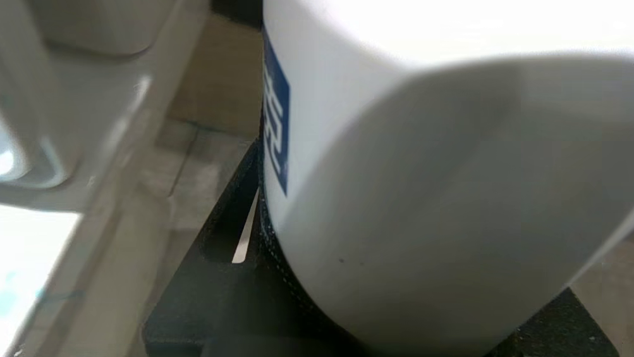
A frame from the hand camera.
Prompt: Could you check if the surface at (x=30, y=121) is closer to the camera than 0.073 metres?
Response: no

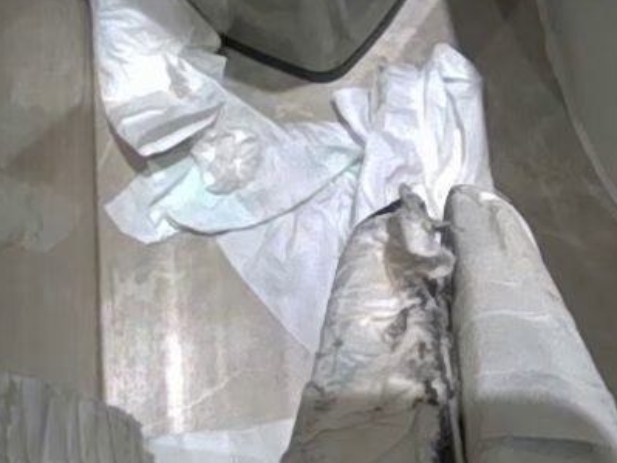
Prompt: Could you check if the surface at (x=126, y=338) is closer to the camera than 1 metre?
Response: yes

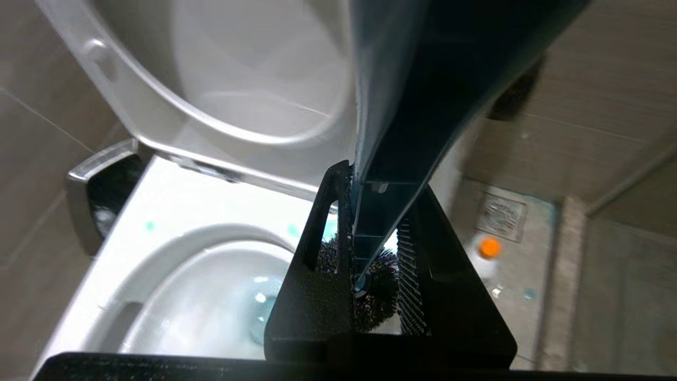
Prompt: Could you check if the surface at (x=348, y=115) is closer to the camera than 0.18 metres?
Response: no

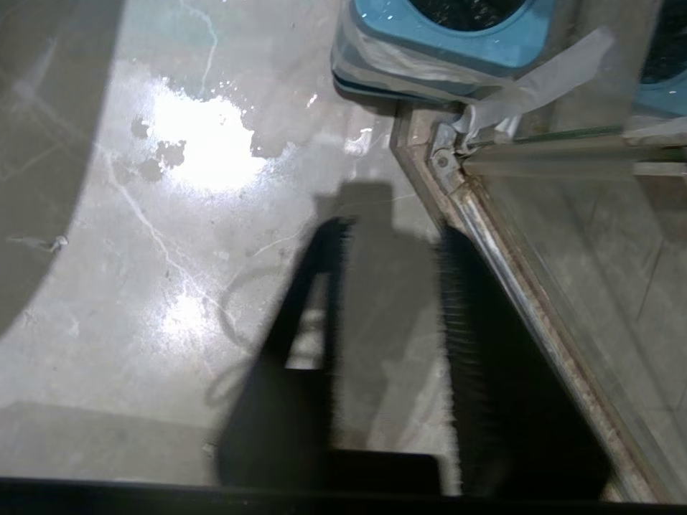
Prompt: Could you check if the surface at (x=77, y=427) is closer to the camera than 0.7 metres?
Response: yes

